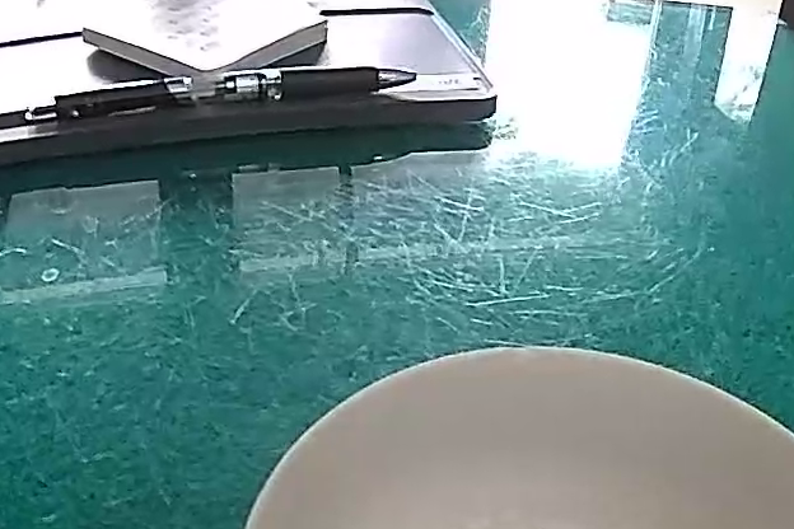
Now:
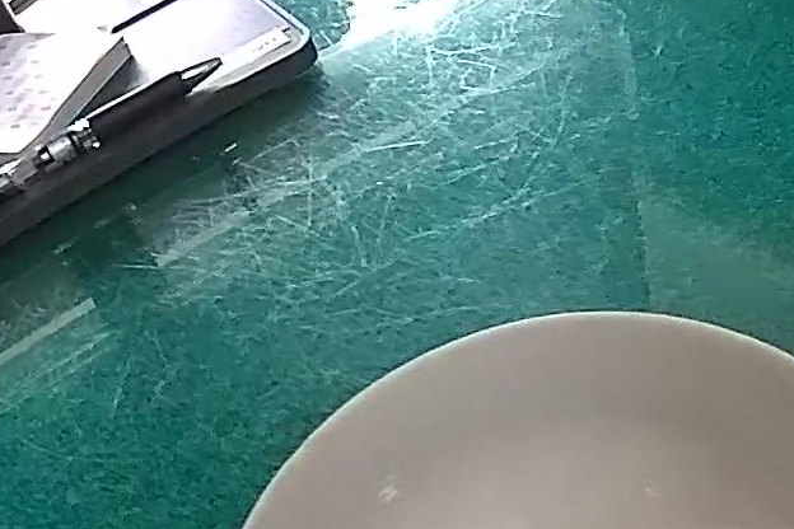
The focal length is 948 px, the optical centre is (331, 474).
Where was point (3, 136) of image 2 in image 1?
[188, 52]
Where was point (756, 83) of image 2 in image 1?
out of view
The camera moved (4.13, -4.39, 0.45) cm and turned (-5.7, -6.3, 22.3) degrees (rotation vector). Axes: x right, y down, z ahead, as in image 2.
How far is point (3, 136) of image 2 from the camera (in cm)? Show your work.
Match in image 1: (188, 52)
Lens distortion: too large to triangulate
Estimated depth ~ 33.3 cm
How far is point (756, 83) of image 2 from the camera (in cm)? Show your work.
Match in image 1: out of view, so can't triangulate
Estimated depth ~ 26.1 cm
